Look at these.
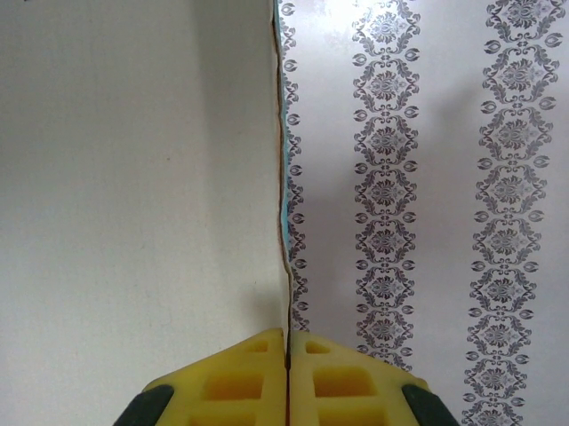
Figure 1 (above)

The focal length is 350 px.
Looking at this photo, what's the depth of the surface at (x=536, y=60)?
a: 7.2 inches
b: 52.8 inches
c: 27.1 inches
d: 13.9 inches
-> d: 13.9 inches
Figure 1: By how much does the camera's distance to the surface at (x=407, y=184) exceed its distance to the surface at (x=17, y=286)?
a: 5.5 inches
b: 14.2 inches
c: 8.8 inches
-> c: 8.8 inches
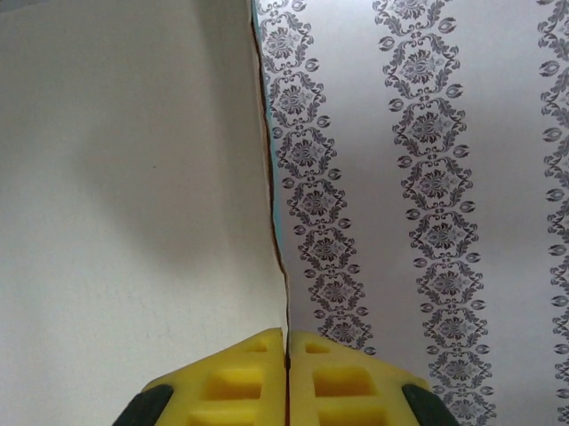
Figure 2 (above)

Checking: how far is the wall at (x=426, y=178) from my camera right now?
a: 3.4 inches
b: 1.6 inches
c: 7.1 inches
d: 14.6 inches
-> d: 14.6 inches
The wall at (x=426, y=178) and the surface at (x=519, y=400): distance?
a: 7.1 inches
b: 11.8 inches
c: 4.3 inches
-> b: 11.8 inches
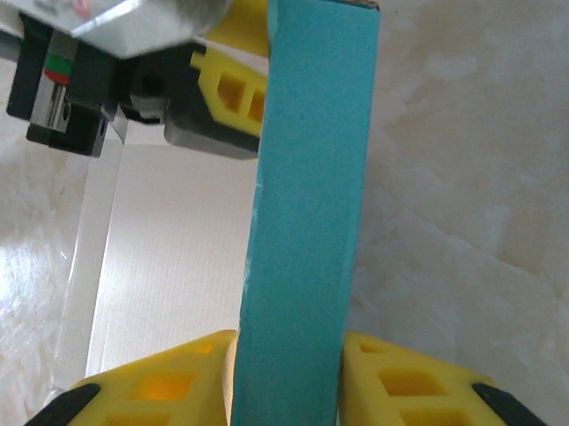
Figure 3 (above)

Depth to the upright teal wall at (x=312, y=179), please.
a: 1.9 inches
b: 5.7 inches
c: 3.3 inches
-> c: 3.3 inches
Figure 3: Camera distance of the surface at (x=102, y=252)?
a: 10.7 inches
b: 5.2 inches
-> a: 10.7 inches
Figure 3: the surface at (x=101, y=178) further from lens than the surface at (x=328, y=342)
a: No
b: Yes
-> b: Yes
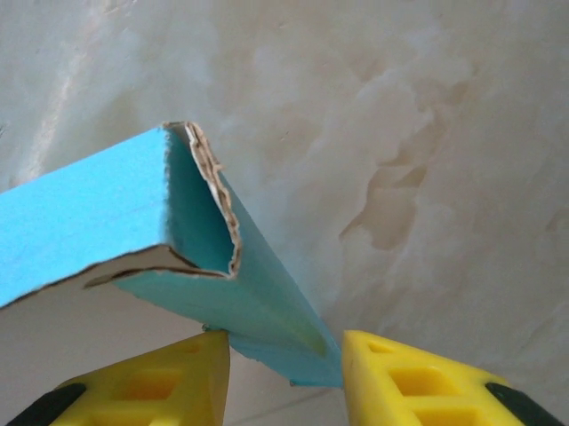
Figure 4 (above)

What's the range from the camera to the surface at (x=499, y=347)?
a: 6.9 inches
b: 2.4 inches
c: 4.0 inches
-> a: 6.9 inches
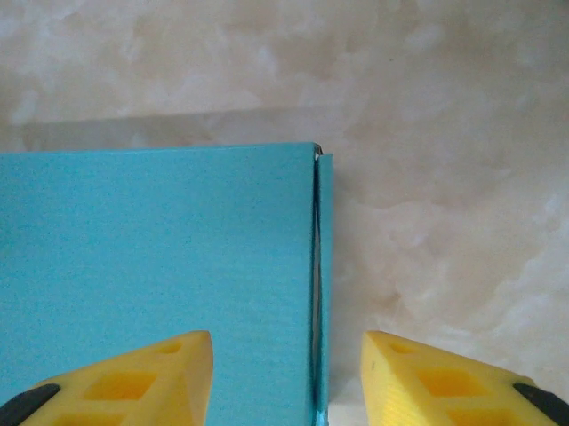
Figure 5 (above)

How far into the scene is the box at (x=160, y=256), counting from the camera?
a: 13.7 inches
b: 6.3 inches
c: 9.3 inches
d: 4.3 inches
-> b: 6.3 inches
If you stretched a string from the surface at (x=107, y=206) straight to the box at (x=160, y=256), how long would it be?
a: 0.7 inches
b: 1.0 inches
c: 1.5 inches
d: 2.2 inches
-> c: 1.5 inches
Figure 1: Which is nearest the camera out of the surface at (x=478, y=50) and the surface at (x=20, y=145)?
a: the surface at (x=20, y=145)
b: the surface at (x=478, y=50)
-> a: the surface at (x=20, y=145)
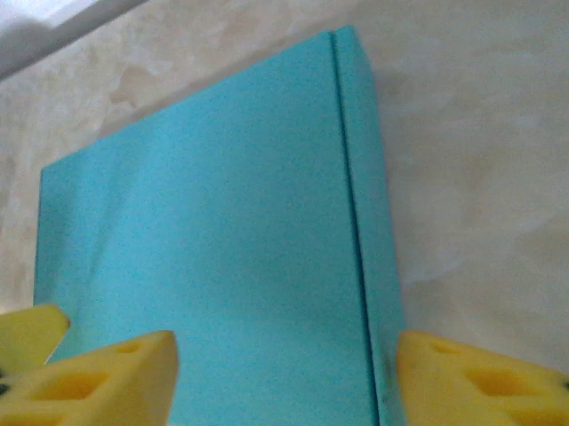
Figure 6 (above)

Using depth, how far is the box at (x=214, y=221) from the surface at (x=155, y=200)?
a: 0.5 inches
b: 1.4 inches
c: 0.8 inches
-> b: 1.4 inches
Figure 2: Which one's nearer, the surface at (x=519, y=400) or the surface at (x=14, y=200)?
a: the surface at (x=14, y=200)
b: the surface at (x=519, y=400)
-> a: the surface at (x=14, y=200)
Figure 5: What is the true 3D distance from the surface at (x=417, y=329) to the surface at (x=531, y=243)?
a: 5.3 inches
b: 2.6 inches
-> b: 2.6 inches
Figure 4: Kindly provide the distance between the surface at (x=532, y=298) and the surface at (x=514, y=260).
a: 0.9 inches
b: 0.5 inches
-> a: 0.9 inches
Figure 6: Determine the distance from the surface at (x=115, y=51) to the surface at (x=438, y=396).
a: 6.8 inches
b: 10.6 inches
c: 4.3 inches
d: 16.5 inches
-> b: 10.6 inches
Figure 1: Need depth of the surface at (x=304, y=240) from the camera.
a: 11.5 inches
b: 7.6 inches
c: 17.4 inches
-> c: 17.4 inches
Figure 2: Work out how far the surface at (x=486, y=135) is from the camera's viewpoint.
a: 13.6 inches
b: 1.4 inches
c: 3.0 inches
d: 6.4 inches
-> a: 13.6 inches
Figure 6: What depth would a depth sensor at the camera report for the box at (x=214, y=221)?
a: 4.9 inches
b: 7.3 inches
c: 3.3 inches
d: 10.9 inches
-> a: 4.9 inches
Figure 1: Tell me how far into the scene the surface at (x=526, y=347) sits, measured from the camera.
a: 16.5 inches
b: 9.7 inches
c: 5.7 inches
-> a: 16.5 inches
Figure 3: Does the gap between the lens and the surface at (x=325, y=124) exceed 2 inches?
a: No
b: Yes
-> b: Yes
